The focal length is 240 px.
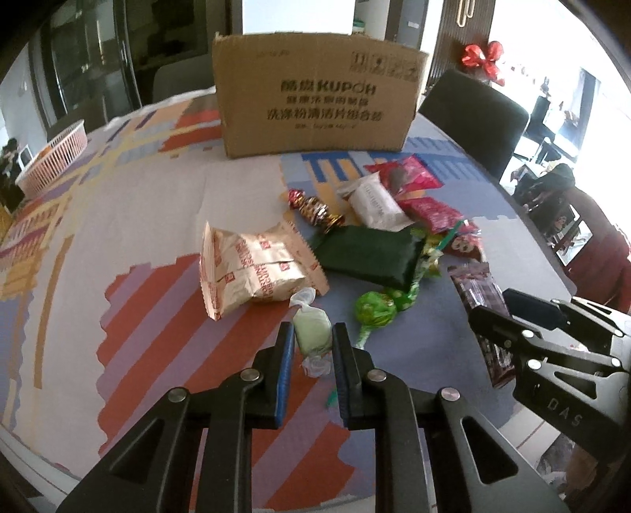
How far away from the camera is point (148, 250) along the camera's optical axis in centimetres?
18.2

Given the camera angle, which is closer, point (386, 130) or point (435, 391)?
point (435, 391)

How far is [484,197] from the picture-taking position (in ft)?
0.828

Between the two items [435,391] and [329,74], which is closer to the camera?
[435,391]

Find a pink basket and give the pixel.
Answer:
(55, 158)

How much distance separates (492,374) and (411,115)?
282mm

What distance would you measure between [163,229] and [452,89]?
89.5 centimetres

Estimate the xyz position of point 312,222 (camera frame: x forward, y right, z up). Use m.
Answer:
(0.198, 0.000, 0.038)

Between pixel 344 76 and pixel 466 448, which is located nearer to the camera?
pixel 466 448

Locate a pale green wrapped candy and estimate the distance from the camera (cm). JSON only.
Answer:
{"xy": [314, 336], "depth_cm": 11.3}

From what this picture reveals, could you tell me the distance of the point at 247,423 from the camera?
0.060 m

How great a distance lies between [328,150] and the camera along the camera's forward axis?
0.907 ft

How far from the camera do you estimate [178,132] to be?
0.320 metres

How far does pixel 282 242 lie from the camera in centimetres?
16.1

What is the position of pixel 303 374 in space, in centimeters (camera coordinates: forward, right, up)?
(13.7, -0.6, -6.4)

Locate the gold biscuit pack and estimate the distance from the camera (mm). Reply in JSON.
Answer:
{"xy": [252, 272], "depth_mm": 137}

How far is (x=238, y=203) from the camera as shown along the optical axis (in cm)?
21.6

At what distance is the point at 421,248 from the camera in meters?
0.151

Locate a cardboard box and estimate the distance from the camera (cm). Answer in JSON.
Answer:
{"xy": [316, 115], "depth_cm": 22.8}

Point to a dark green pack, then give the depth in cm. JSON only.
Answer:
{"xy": [367, 253], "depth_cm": 16.3}

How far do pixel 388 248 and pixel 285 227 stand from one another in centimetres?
7.9

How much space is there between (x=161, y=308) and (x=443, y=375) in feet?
0.678
